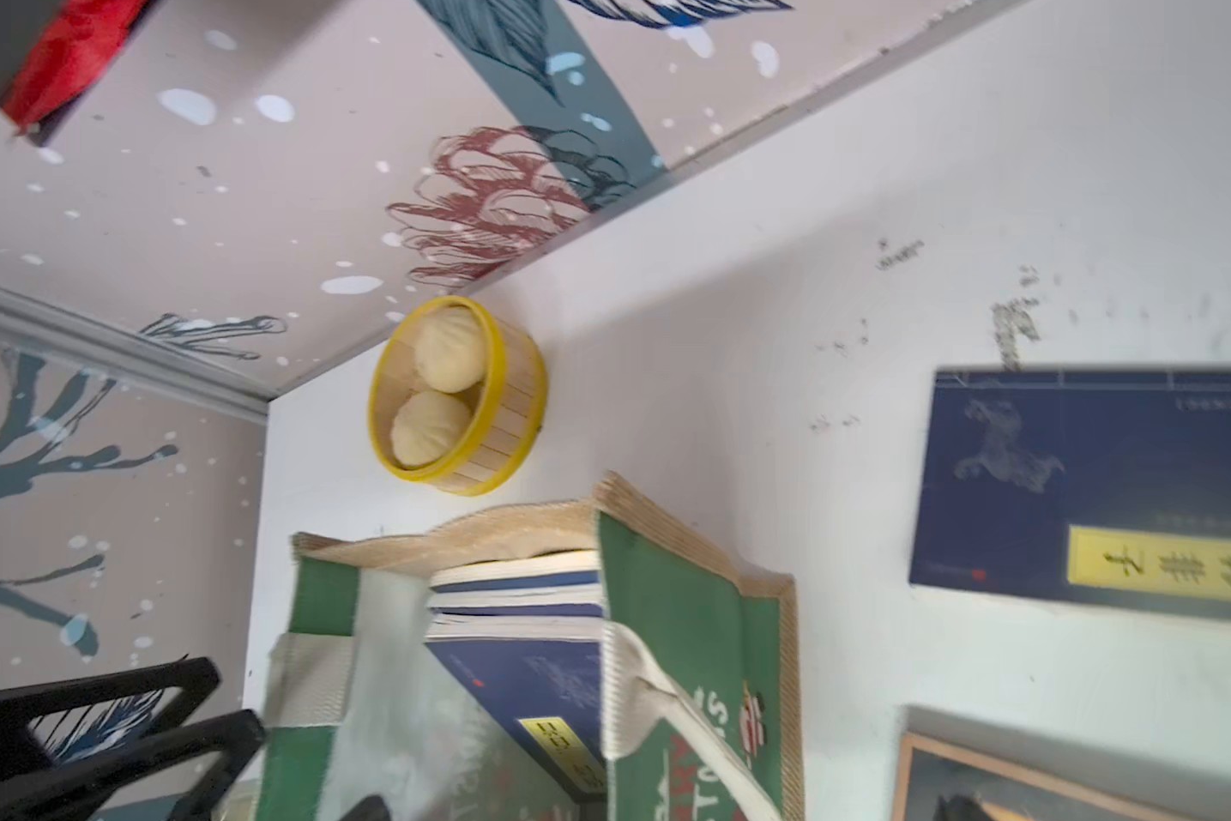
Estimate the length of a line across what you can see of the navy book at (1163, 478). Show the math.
Actual span ≈ 12.4 cm
Edge pixels: (1150, 610), (1175, 371)
Span in pixels = √((1175 - 1150)² + (610 - 371)²) = 240 px
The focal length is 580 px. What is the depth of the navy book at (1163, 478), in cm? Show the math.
Depth = focal length × actual span / span in pixels = 580 × 12.4 / 240 = 30.0 cm
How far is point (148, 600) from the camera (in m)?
0.660
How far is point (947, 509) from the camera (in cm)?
34.2
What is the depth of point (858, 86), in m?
0.446
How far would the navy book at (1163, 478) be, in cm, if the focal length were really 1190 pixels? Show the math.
Depth = focal length × actual span / span in pixels = 1190 × 12.4 / 240 = 61.5 cm
